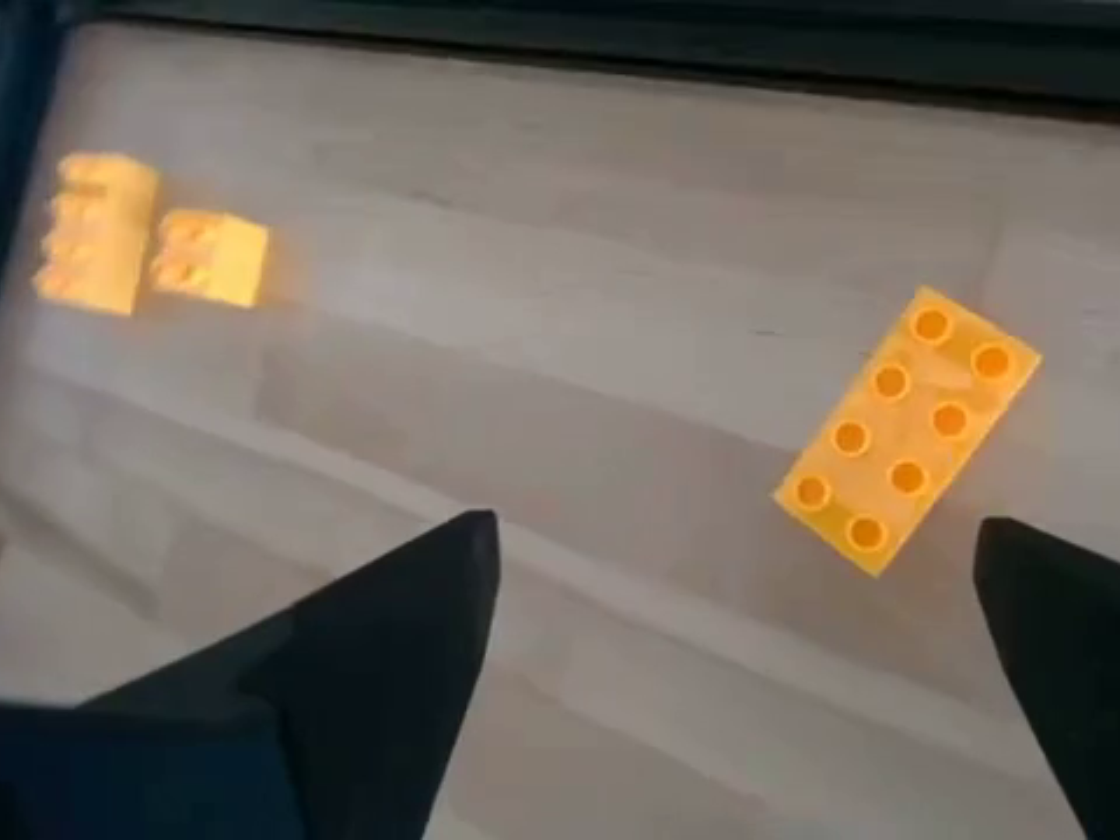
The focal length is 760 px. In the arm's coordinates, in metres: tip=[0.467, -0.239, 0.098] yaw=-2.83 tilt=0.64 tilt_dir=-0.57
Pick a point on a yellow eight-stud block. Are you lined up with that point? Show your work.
Yellow eight-stud block: at (911, 430)
Where the gripper would land if lowered vertically: (851, 533)
Error right in the picture ≈ 0.014 m
Error up in the picture ≈ 0.024 m
Picture right, in the arm's axes = (cos(yaw), sin(yaw)) = (cos(-2.83), sin(-2.83)) = (-0.952, -0.307)
Picture up, in the arm's axes = (-sin(yaw), cos(yaw)) = (0.307, -0.952)
Move = error right · picture right + error up · picture up = 0.014 · (-0.952, -0.307) + 0.024 · (0.307, -0.952) = (-0.006, -0.027) m
New position = tip + move = (0.467, -0.239) + (-0.006, -0.027) = (0.461, -0.266) m
Length of the move = √((-0.006)² + (-0.027)²) = 0.028 m
Lined up (within 0.02 m)? 0.028 ≥ 0.02, so no
